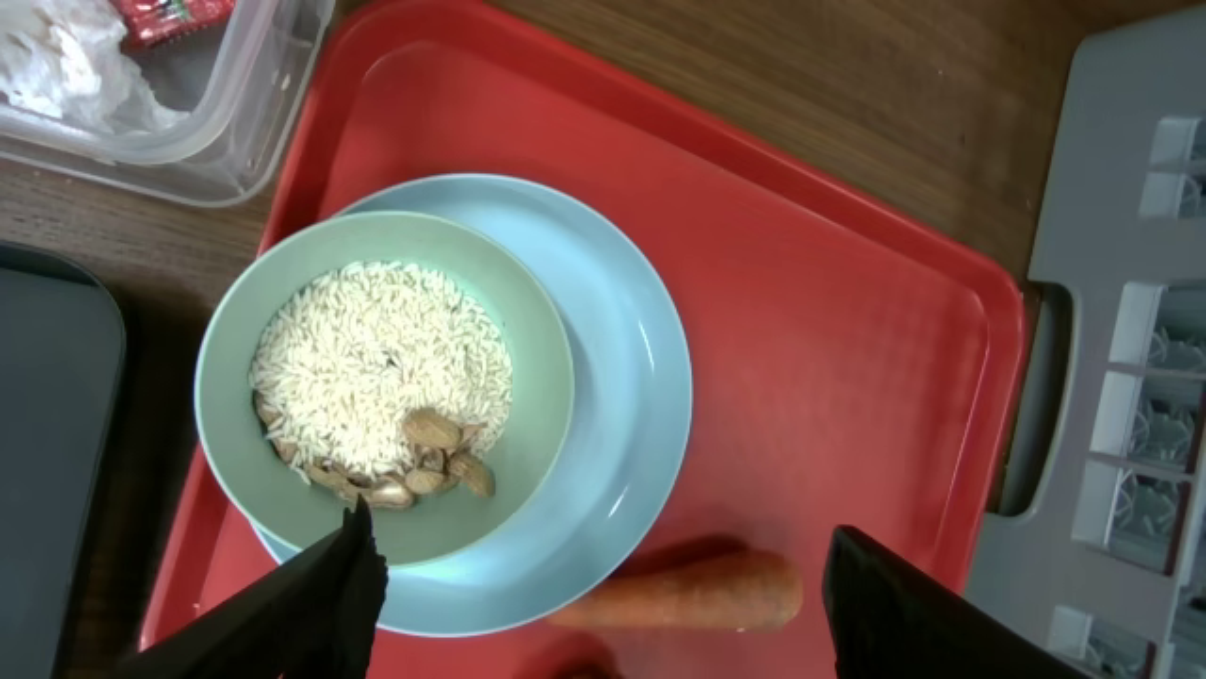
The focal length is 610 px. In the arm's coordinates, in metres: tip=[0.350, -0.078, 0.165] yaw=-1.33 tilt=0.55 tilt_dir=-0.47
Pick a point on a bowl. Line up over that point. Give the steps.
Bowl: pixel (445, 527)
Where the gripper would land: (454, 408)
Offset right in the picture ≈ -0.007 m
Offset up in the picture ≈ -0.040 m
Picture right, in the arm's axes = (cos(yaw), sin(yaw)) = (cos(-1.33), sin(-1.33)) = (0.238, -0.971)
Picture up, in the arm's axes = (-sin(yaw), cos(yaw)) = (0.971, 0.238)
Move = offset right * picture right + offset up * picture up = -0.007 * (0.238, -0.971) + (-0.040) * (0.971, 0.238) = (-0.041, -0.003) m
Goal = tip + move = (0.350, -0.078) + (-0.041, -0.003) = (0.309, -0.081) m
Length of the move = sqrt((-0.041)^2 + (-0.003)^2) = 0.041 m
Already lined up (within 0.02 m)? 0.041 >= 0.02, so no
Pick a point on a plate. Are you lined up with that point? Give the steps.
Plate: pixel (455, 596)
Where the gripper would land: (454, 408)
Offset right in the picture ≈ 0.002 m
Offset up in the picture ≈ -0.082 m
Picture right, in the arm's axes = (cos(yaw), sin(yaw)) = (cos(-1.33), sin(-1.33)) = (0.238, -0.971)
Picture up, in the arm's axes = (-sin(yaw), cos(yaw)) = (0.971, 0.238)
Move = offset right * picture right + offset up * picture up = 0.002 * (0.238, -0.971) + (-0.082) * (0.971, 0.238) = (-0.079, -0.021) m
Goal = tip + move = (0.350, -0.078) + (-0.079, -0.021) = (0.271, -0.099) m
Length of the move = sqrt((-0.079)^2 + (-0.021)^2) = 0.082 m
Lined up (within 0.02 m)? 0.082 >= 0.02, so no
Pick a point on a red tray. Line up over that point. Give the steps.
Red tray: pixel (852, 319)
Where the gripper would land: (454, 408)
Offset right in the picture ≈ 0.218 m
Offset up in the picture ≈ 0.035 m
Picture right, in the arm's axes = (cos(yaw), sin(yaw)) = (cos(-1.33), sin(-1.33)) = (0.238, -0.971)
Picture up, in the arm's axes = (-sin(yaw), cos(yaw)) = (0.971, 0.238)
Move = offset right * picture right + offset up * picture up = 0.218 * (0.238, -0.971) + 0.035 * (0.971, 0.238) = (0.086, -0.203) m
Goal = tip + move = (0.350, -0.078) + (0.086, -0.203) = (0.436, -0.281) m
Length of the move = sqrt(0.086^2 + (-0.203)^2) = 0.220 m
Already lined up (within 0.02 m)? 0.220 >= 0.02, so no
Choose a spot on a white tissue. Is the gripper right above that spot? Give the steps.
White tissue: pixel (68, 76)
Where the gripper would land: (454, 408)
Offset right in the picture ≈ -0.116 m
Offset up in the picture ≈ 0.108 m
Picture right, in the arm's axes = (cos(yaw), sin(yaw)) = (cos(-1.33), sin(-1.33)) = (0.238, -0.971)
Picture up, in the arm's axes = (-sin(yaw), cos(yaw)) = (0.971, 0.238)
Move = offset right * picture right + offset up * picture up = -0.116 * (0.238, -0.971) + 0.108 * (0.971, 0.238) = (0.077, 0.138) m
Goal = tip + move = (0.350, -0.078) + (0.077, 0.138) = (0.427, 0.060) m
Length of the move = sqrt(0.077^2 + 0.138^2) = 0.158 m
Lined up (within 0.02 m)? 0.158 >= 0.02, so no
